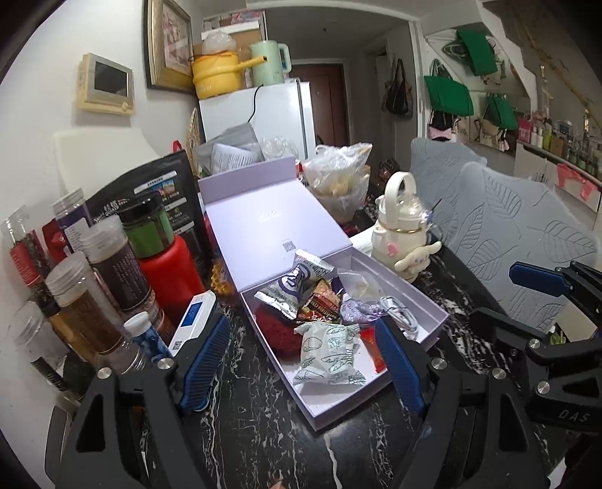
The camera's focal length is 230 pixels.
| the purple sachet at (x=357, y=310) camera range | 323 mm |
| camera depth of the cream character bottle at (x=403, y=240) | 333 mm |
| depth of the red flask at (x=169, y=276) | 290 mm |
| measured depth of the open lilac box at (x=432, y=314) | 288 mm |
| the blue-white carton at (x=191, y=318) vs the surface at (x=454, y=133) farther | the surface at (x=454, y=133) |
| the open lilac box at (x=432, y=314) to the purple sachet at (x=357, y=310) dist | 115 mm |
